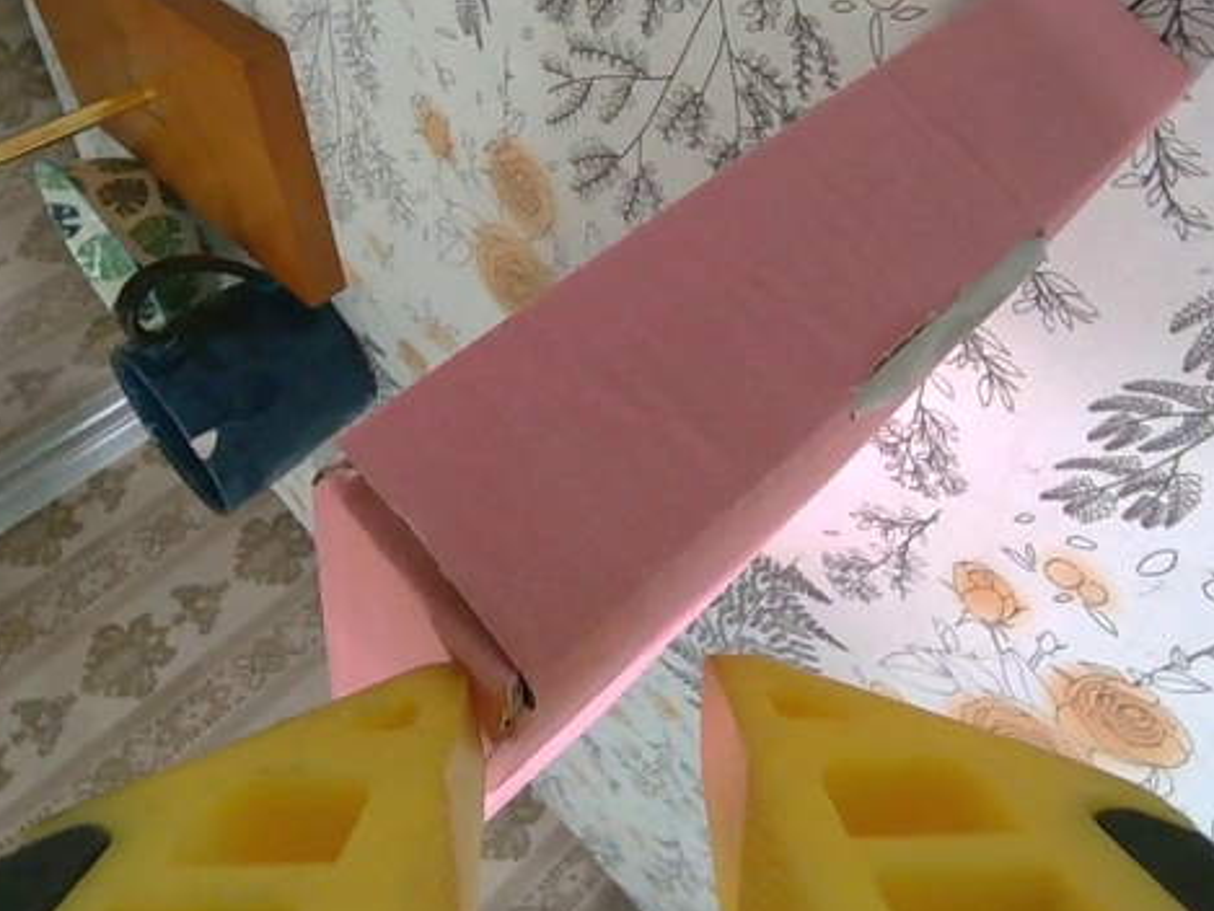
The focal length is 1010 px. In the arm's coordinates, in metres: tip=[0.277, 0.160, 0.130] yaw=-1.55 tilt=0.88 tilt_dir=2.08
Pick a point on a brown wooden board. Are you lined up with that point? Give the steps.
Brown wooden board: at (166, 65)
Spot straight below the gripper: (651, 659)
Error right in the image ≈ -0.341 m
Error up in the image ≈ -0.123 m (measured parallel to the ground, though from here the point appears above the landing spot)
Image right, in the arm's axes = (cos(yaw), sin(yaw)) = (cos(-1.55), sin(-1.55)) = (0.021, -1.000)
Image up, in the arm's axes = (-sin(yaw), cos(yaw)) = (1.000, 0.021)
Move = error right * image right + error up * image up = -0.341 * (0.021, -1.000) + (-0.123) * (1.000, 0.021) = (-0.130, 0.338) m
New position = tip + move = (0.277, 0.160) + (-0.130, 0.338) = (0.147, 0.498) m
Distance to move = sqrt((-0.130)^2 + 0.338^2) = 0.362 m
Lined up (within 0.02 m)? 0.362 >= 0.02, so no
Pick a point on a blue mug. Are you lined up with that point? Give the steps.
Blue mug: at (242, 386)
Spot straight below the gripper: (651, 659)
Error right in the image ≈ -0.274 m
Error up in the image ≈ -0.232 m (measured parallel to the ground, though from here the point appears above the landing spot)
Image right, in the arm's axes = (cos(yaw), sin(yaw)) = (cos(-1.55), sin(-1.55)) = (0.021, -1.000)
Image up, in the arm's axes = (-sin(yaw), cos(yaw)) = (1.000, 0.021)
Move = error right * image right + error up * image up = -0.274 * (0.021, -1.000) + (-0.232) * (1.000, 0.021) = (-0.238, 0.269) m
New position = tip + move = (0.277, 0.160) + (-0.238, 0.269) = (0.039, 0.429) m
Distance to move = sqrt((-0.238)^2 + 0.269^2) = 0.359 m
Lined up (within 0.02 m)? 0.359 >= 0.02, so no
